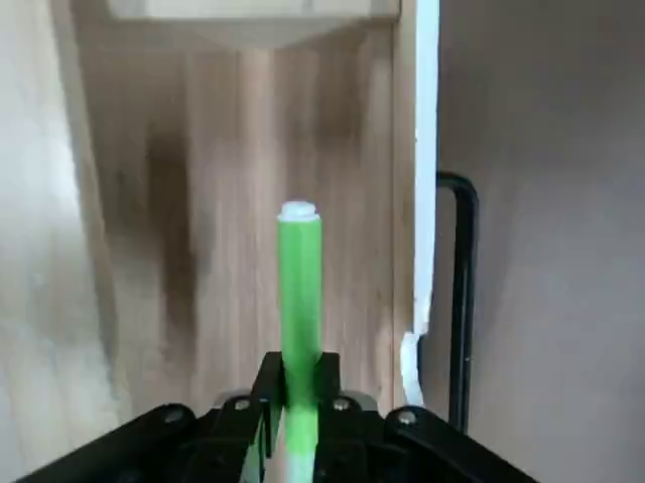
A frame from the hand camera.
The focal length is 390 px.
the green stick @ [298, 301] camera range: 13.6 centimetres
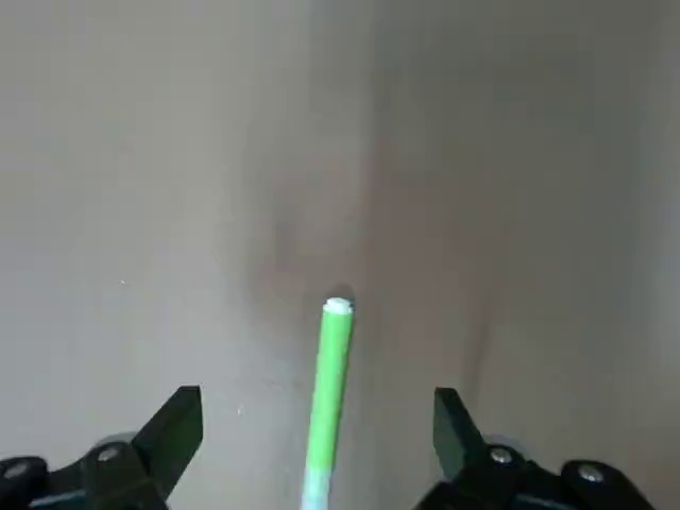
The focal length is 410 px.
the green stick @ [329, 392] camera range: 20.0 centimetres
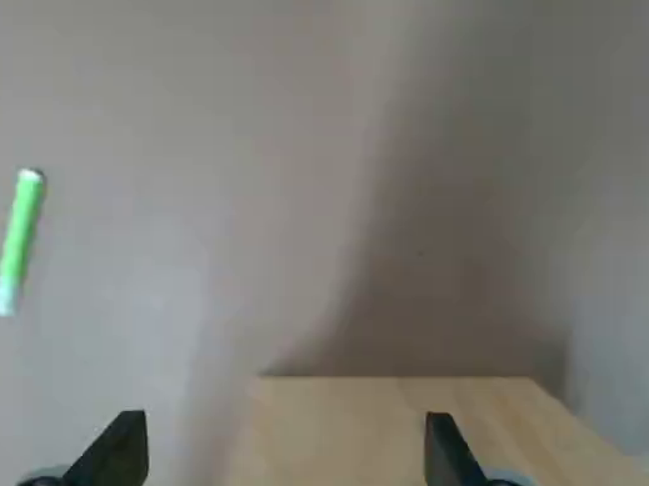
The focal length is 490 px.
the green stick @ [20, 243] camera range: 40.7 centimetres
